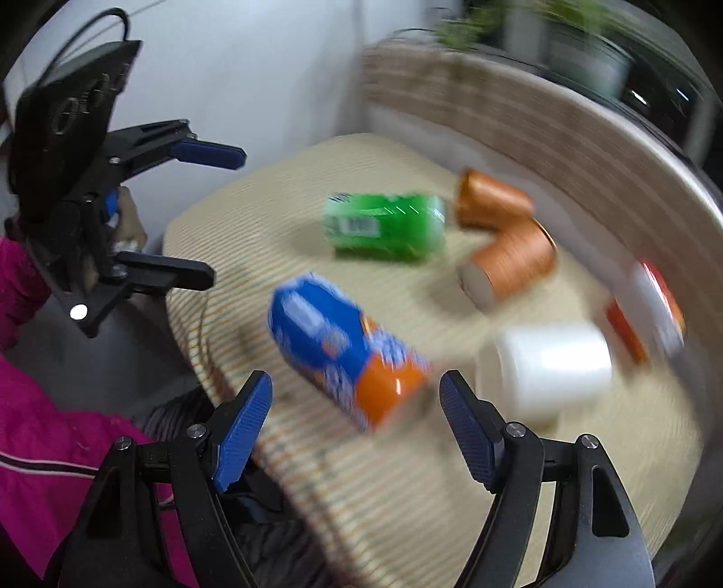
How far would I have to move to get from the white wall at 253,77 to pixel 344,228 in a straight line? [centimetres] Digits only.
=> 37
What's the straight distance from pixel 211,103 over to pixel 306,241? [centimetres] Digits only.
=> 34
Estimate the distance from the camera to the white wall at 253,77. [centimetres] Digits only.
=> 34
